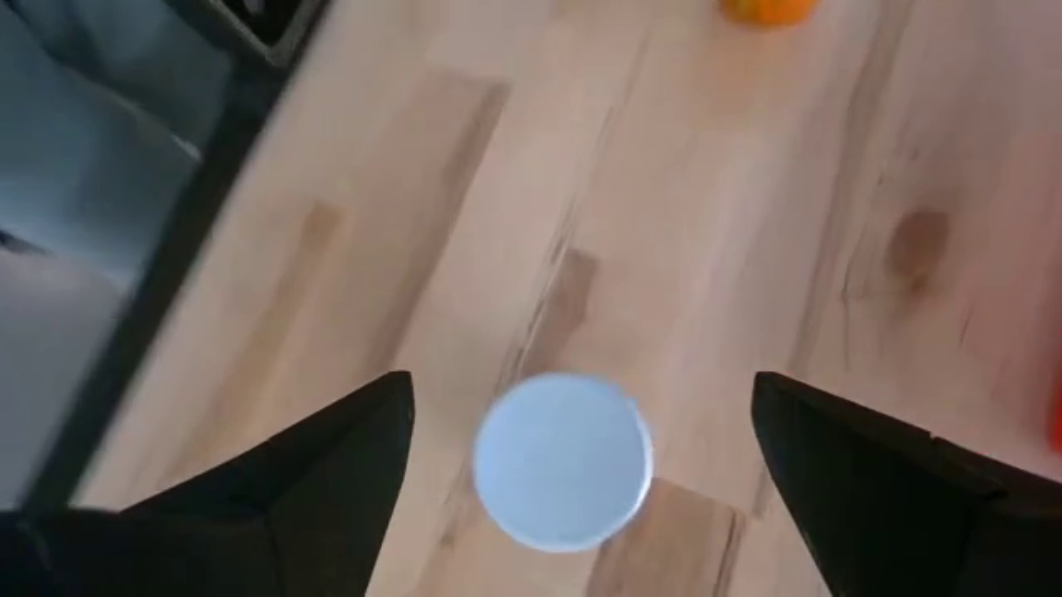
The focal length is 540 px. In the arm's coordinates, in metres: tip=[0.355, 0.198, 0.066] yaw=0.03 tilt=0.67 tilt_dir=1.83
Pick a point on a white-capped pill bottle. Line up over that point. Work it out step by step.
White-capped pill bottle: at (561, 460)
Spot straight below the gripper: (594, 391)
Gap right in the picture ≈ -0.006 m
Gap up in the picture ≈ -0.014 m
Picture right, in the arm's axes = (cos(yaw), sin(yaw)) = (cos(0.03), sin(0.03)) = (1.000, 0.030)
Picture up, in the arm's axes = (-sin(yaw), cos(yaw)) = (-0.030, 1.000)
Move = gap right × picture right + gap up × picture up = -0.006 × (1.000, 0.030) + (-0.014) × (-0.030, 1.000) = (-0.006, -0.014) m
Target = tip + move = (0.355, 0.198) + (-0.006, -0.014) = (0.349, 0.184) m
Length of the move = √((-0.006)² + (-0.014)²) = 0.015 m
Lined up already (within 0.02 m)? 0.015 < 0.02, so yes
